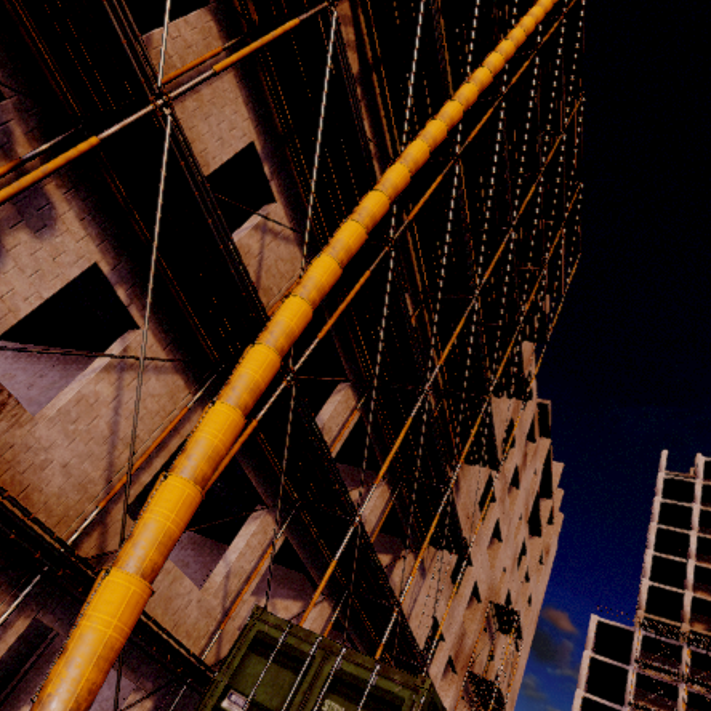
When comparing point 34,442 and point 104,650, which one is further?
point 34,442

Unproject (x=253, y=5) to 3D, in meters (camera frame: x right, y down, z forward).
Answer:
(-1.70, -5.60, 8.93)

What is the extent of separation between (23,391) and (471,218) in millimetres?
14750

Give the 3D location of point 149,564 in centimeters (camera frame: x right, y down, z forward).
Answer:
(-177, 180, 410)

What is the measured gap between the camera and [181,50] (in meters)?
8.10

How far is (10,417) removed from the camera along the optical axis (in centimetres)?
601

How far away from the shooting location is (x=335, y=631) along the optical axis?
53.8 feet

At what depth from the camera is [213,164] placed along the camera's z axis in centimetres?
876

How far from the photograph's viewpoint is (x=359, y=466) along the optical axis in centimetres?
1658

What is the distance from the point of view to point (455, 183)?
1327cm

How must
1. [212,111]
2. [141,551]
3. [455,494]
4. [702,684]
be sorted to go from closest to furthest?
[141,551], [212,111], [455,494], [702,684]

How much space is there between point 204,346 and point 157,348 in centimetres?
98

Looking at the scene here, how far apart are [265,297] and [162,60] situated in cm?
482

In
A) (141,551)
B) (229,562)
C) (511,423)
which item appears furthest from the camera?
(511,423)

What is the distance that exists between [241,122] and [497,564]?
90.7 ft

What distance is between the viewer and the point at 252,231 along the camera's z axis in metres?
9.66

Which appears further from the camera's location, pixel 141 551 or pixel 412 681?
pixel 412 681

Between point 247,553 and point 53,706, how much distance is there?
7055mm

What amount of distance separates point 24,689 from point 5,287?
13856mm

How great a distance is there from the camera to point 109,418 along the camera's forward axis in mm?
7205

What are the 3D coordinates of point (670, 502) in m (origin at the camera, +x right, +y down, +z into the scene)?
(39.35, 18.86, 66.14)

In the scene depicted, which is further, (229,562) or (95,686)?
(229,562)

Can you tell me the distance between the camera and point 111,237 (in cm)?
716
